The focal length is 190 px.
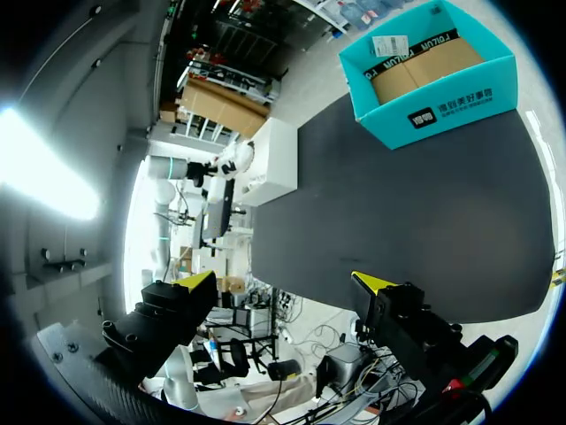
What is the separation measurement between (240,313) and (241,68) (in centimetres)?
401.3

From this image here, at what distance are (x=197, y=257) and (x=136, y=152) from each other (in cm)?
324.6

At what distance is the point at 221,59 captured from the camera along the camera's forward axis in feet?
8.37

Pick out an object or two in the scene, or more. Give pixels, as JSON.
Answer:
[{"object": "teal box", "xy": [432, 80]}]

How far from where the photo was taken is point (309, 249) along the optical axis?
24.43 inches

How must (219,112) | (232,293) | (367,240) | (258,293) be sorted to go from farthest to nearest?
(219,112) > (232,293) > (258,293) > (367,240)

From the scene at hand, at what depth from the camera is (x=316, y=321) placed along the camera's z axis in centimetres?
146.6

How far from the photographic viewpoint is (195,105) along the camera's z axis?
9.950 ft

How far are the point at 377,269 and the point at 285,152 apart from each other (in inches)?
21.59

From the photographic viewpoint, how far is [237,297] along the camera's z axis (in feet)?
7.72

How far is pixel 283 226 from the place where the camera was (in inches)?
30.85

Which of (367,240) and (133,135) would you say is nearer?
(367,240)

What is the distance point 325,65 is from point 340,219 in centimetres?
253.6

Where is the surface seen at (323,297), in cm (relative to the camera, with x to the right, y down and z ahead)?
(12.0, 27.3, 52.6)

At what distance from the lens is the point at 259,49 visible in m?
3.36

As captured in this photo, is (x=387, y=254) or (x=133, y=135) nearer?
(x=387, y=254)

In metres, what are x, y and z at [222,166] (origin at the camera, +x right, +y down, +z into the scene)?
(-0.274, -0.185, 0.785)

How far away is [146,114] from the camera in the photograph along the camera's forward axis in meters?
3.48
